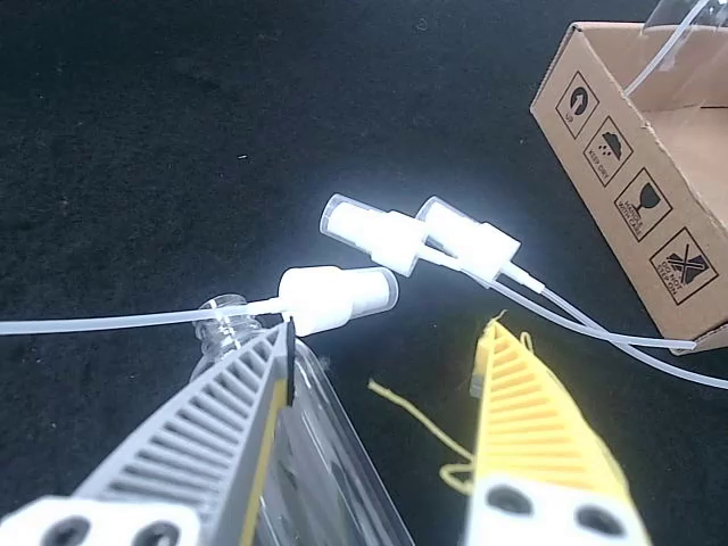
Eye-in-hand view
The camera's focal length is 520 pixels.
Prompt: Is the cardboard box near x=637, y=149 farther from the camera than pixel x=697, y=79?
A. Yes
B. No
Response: B

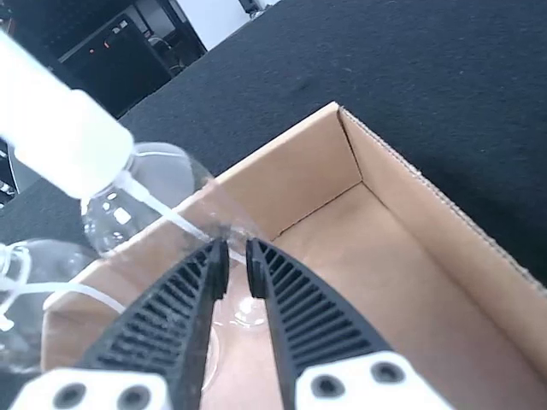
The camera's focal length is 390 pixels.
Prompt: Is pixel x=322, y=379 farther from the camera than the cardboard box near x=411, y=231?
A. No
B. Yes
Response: A

